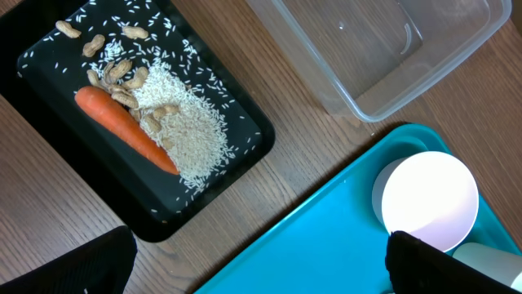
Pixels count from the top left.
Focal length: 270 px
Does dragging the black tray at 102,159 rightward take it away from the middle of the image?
No.

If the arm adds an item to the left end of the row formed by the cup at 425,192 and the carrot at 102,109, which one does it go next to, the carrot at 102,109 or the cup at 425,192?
The carrot.

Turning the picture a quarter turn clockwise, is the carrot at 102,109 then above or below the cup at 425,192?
Above.

